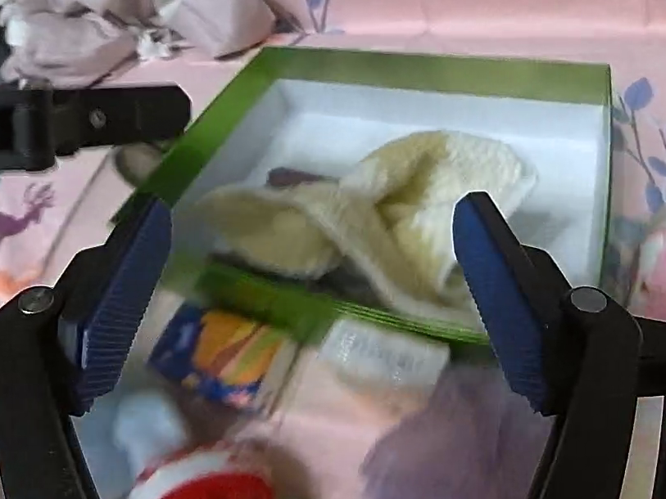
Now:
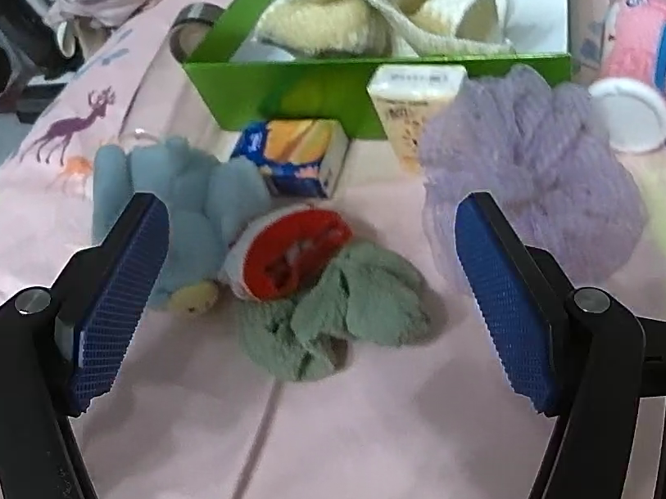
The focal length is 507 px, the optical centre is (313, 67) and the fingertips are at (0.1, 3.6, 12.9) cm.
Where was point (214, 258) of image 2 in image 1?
[122, 486]
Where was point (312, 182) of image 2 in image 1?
[245, 407]
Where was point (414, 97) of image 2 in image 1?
[374, 383]
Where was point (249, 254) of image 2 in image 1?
out of view
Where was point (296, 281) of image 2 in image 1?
out of view
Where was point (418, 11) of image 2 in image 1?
[404, 223]
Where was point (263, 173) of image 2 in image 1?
[185, 393]
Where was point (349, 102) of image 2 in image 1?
[302, 311]
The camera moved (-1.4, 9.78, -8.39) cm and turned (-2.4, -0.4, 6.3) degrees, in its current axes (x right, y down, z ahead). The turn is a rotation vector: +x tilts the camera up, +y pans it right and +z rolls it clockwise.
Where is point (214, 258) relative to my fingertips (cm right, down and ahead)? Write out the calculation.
Match in image 1: (122, 486)
Lens distortion: too large to triangulate
Depth ≈ 25.7 cm
Right of the camera ≈ -5.4 cm
Down from the camera ≈ 10.4 cm
Offset = (right, down, depth) - fingertips = (-5.4, 10.4, 25.7) - (0.1, 3.6, 12.9) = (-5.5, 6.8, 12.8) cm
Between the fingers? no
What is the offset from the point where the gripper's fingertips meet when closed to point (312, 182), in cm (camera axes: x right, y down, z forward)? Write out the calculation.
Match in image 1: (245, 407)
Lens distortion: too large to triangulate
Depth ≈ 30.7 cm
Right of the camera = (x - centre x) × depth / focal length = (312 - 313) × 30.7 / 507 = -0.1 cm
Down from the camera = (y - centre y) × depth / focal length = (182 - 67) × 30.7 / 507 = 7.0 cm
Offset = (right, down, depth) - fingertips = (-0.1, 7.0, 30.7) - (0.1, 3.6, 12.9) = (-0.2, 3.4, 17.8) cm
Between the fingers? no
